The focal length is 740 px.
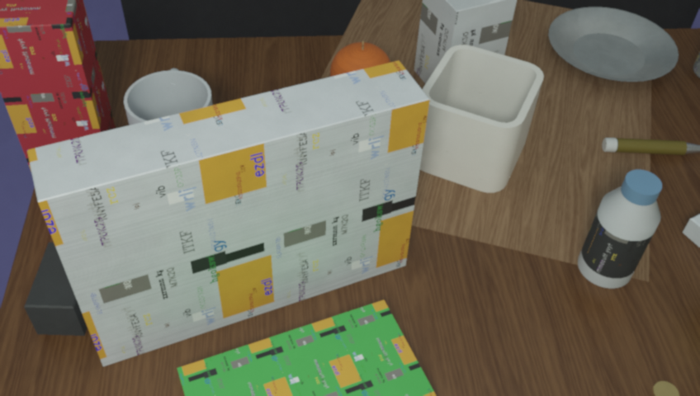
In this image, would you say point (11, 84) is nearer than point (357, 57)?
Yes

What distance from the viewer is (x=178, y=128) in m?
0.520

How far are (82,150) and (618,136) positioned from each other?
1.925 ft

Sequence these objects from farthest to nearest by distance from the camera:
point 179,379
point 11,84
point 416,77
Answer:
point 416,77 → point 11,84 → point 179,379

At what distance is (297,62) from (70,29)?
33.2 centimetres

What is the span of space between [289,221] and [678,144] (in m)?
0.467

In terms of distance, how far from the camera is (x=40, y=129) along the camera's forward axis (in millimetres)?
698

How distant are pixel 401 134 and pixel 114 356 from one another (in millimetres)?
297

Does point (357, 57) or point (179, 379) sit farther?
point (357, 57)

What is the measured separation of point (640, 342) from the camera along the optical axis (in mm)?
650

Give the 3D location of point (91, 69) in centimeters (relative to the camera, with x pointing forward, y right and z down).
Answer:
(68.9, -23.9, -11.9)

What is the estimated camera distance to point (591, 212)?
75.3 cm

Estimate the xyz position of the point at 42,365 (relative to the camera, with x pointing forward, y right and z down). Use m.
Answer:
(0.614, -0.254, 0.138)

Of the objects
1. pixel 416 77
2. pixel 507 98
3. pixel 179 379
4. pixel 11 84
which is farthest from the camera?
pixel 416 77

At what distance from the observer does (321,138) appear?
0.534 metres

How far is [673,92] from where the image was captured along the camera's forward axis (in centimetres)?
89.4

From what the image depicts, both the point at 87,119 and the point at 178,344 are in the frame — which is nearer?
the point at 178,344

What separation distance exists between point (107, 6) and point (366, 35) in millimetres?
1452

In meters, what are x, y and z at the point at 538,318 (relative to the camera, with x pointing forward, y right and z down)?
(0.664, 0.168, 0.107)

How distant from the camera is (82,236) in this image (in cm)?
50.5

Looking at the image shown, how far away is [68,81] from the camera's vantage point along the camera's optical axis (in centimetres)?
66.3

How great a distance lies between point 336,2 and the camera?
4.230ft

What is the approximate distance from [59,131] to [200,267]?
233mm
